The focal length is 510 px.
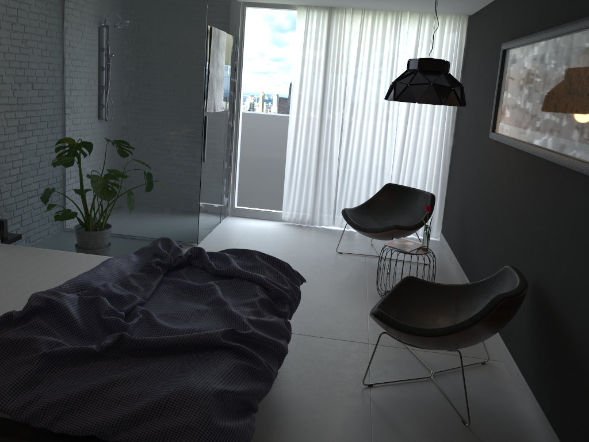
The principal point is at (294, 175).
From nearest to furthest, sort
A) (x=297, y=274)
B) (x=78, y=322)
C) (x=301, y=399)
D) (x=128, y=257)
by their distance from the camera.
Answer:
1. (x=78, y=322)
2. (x=301, y=399)
3. (x=128, y=257)
4. (x=297, y=274)

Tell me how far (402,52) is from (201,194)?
8.71 feet

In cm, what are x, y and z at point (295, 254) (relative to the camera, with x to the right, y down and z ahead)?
(1, 77, 496)

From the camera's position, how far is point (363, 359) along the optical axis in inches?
124

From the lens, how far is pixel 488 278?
309 cm

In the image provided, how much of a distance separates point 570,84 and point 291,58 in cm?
362

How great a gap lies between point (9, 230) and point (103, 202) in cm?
93

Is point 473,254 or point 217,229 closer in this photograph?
point 473,254

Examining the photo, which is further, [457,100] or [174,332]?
[457,100]

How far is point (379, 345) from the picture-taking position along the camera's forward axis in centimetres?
332

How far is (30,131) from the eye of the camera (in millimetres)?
4480

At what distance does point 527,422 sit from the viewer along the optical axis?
8.69 ft

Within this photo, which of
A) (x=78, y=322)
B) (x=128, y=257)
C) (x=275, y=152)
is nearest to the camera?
(x=78, y=322)

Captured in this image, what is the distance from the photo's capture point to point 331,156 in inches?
228

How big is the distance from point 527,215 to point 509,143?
0.59 metres

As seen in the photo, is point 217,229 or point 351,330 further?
point 217,229

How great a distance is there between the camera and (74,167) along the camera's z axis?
503 cm

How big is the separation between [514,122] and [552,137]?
0.72 metres

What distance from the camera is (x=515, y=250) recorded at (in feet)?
10.6

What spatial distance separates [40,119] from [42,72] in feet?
1.39

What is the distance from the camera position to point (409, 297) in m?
3.23

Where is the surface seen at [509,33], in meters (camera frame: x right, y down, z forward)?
(1.63, -1.07, 3.84)

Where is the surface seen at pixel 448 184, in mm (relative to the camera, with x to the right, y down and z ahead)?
(1716, 98, 5667)
